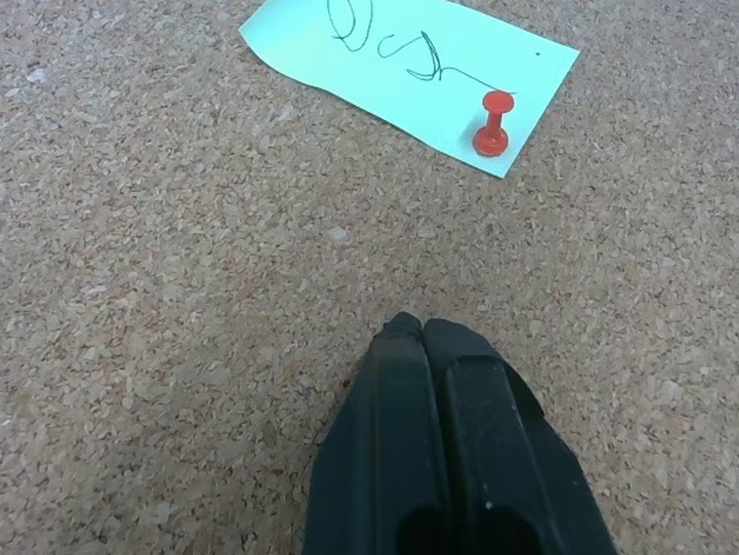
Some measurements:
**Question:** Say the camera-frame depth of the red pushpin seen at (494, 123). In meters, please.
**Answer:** 0.123

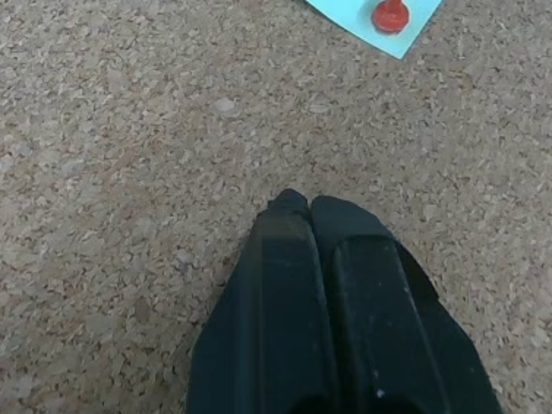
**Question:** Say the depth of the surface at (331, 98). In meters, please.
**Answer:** 0.119

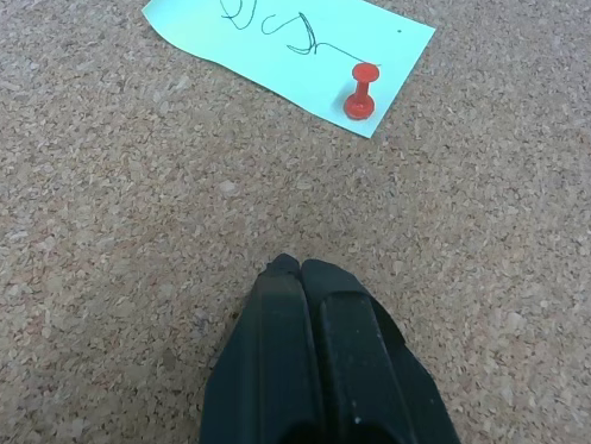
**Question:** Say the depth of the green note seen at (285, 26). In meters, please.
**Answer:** 0.144

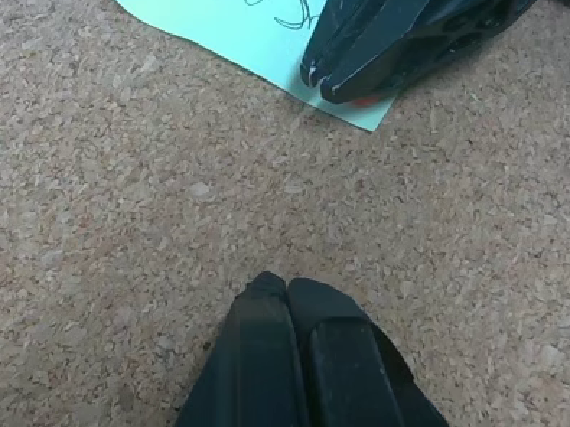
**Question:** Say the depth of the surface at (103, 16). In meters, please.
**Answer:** 0.137

